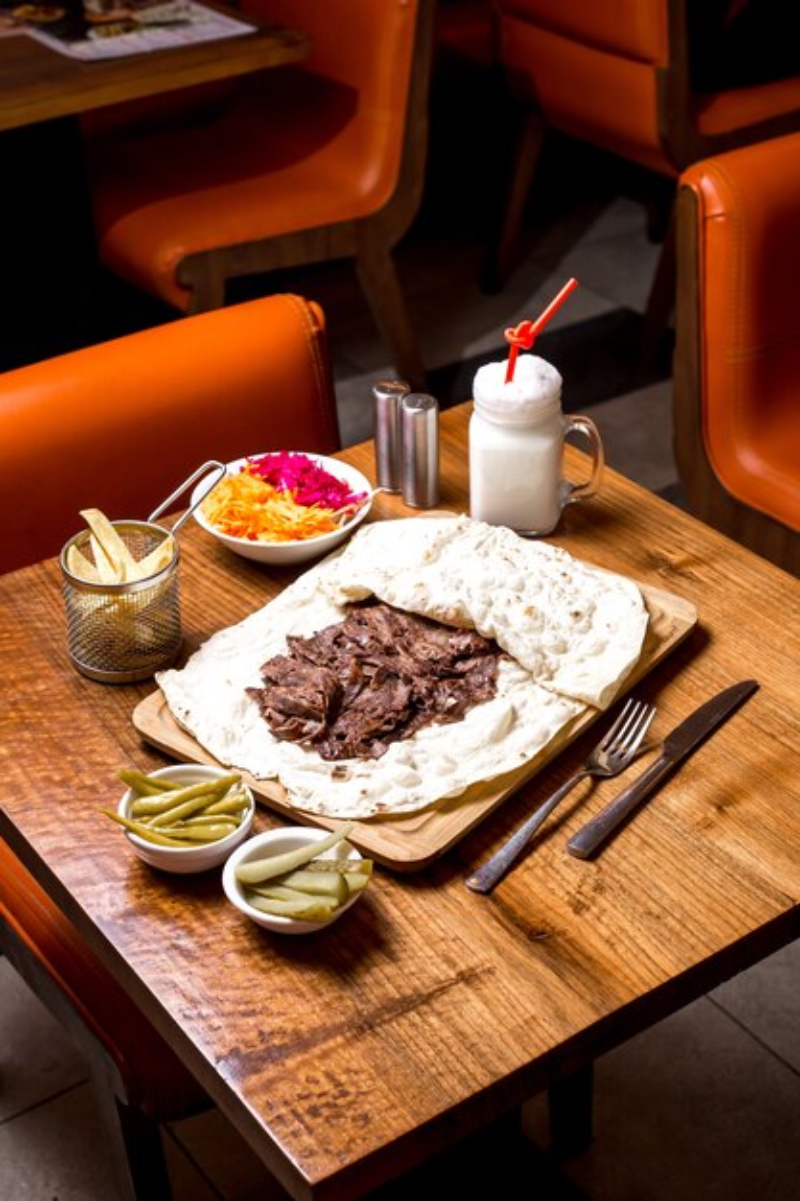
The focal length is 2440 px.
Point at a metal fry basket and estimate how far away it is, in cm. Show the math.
Location: (129, 607)
Endpoints: (96, 678), (206, 463)
Size in pixels = √((206 - 96)² + (678 - 463)²) = 242 px
Real size ≈ 18.1 cm
Depth = focal length × real size / size in pixels = 2440 × 18.1 / 242 = 182.5 cm
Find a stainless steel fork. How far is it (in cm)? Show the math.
Location: (593, 764)
Endpoints: (472, 891), (653, 706)
Size in pixels = √((653 - 472)² + (891 - 706)²) = 259 px
Real size ≈ 18.6 cm
Depth = focal length × real size / size in pixels = 2440 × 18.6 / 259 = 175.2 cm
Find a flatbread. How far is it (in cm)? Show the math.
Location: (449, 588)
Endpoints: (181, 722), (641, 603)
Size in pixels = √((641 - 181)² + (722 - 603)²) = 475 px
Real size ≈ 35.4 cm
Depth = focal length × real size / size in pixels = 2440 × 35.4 / 475 = 181.8 cm
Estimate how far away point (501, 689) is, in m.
1.795
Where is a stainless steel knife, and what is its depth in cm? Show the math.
Location: (660, 766)
Endpoints: (572, 854), (749, 680)
Size in pixels = √((749 - 572)² + (854 - 680)²) = 248 px
Real size ≈ 17.8 cm
Depth = focal length × real size / size in pixels = 2440 × 17.8 / 248 = 175.1 cm
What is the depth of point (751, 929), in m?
1.620
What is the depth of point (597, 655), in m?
1.823
